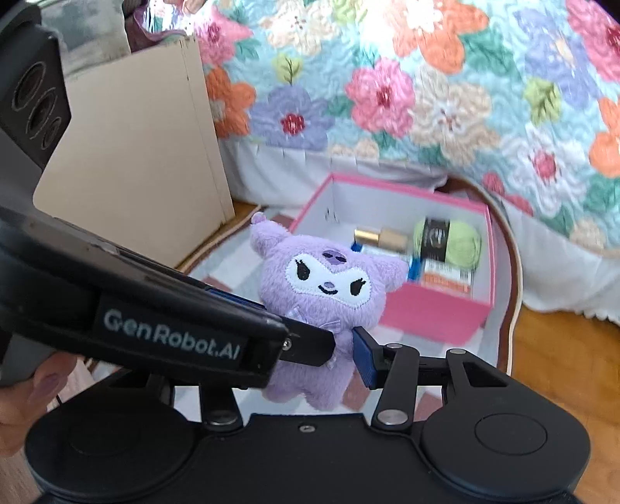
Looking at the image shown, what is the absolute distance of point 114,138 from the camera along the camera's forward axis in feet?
1.015

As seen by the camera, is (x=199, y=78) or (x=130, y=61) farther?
(x=199, y=78)

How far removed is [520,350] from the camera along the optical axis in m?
0.344

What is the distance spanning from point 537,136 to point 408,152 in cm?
23.7

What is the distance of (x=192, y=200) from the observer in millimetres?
488

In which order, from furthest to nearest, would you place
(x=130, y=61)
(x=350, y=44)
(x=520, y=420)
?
(x=350, y=44)
(x=130, y=61)
(x=520, y=420)

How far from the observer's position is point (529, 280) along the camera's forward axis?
0.372 metres

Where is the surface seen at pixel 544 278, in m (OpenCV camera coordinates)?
(0.361, 0.019, 0.345)

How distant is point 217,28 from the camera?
1.273 feet

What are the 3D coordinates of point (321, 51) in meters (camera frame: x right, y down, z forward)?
(0.015, -0.375, 0.405)

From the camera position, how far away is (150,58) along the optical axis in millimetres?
290

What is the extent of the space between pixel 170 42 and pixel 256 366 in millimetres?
477

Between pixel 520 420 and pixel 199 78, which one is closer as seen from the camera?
pixel 520 420

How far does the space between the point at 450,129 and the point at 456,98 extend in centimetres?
5.5

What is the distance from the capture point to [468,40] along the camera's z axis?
246mm

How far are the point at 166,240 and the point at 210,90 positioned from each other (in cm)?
30.0

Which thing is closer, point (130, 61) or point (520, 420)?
point (520, 420)

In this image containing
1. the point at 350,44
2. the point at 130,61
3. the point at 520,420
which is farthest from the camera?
the point at 350,44

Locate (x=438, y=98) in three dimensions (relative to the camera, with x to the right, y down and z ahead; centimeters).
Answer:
(18.2, -24.2, 34.0)

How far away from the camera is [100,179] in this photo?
317mm

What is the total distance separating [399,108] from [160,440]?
497mm

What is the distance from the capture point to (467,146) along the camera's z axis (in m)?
0.361

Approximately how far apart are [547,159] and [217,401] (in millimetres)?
433
